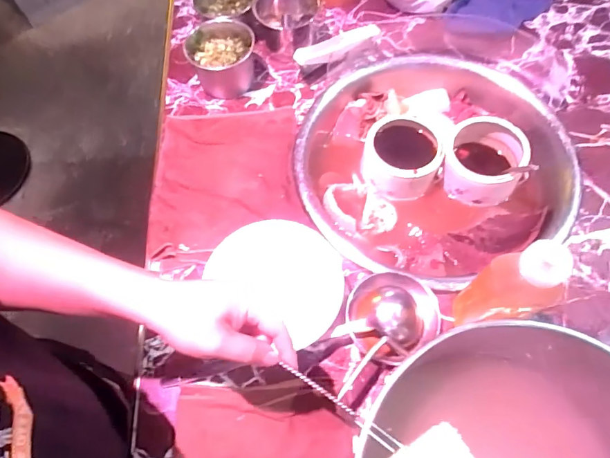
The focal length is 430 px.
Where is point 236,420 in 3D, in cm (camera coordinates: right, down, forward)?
(-8.4, 23.5, 52.6)

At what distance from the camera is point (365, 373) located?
1.794 ft

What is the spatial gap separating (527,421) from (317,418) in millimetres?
277

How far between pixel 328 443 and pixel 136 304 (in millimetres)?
297

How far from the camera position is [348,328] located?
1.746 feet

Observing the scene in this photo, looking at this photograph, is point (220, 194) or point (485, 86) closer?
point (220, 194)

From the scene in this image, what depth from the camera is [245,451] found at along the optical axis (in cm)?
51.5

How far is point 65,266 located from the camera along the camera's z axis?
0.371 m

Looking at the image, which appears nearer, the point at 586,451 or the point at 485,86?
the point at 586,451

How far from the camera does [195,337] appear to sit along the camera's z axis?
1.155 feet

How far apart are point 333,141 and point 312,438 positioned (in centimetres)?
49.3

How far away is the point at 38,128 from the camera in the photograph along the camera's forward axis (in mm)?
1896

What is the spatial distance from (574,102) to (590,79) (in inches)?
2.46

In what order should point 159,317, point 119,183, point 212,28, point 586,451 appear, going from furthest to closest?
point 119,183 > point 212,28 > point 586,451 > point 159,317

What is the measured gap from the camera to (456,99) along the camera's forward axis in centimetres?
79.4

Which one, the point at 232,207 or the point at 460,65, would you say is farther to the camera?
the point at 460,65

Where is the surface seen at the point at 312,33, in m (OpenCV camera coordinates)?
(0.014, -0.366, 0.804)

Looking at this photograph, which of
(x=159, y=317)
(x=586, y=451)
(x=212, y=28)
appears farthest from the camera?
(x=212, y=28)

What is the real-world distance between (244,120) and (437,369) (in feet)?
1.629

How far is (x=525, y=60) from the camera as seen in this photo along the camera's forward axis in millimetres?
781

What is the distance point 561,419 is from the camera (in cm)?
54.4

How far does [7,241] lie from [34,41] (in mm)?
2361

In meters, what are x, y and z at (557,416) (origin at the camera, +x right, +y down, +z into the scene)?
(0.321, 0.238, 0.545)
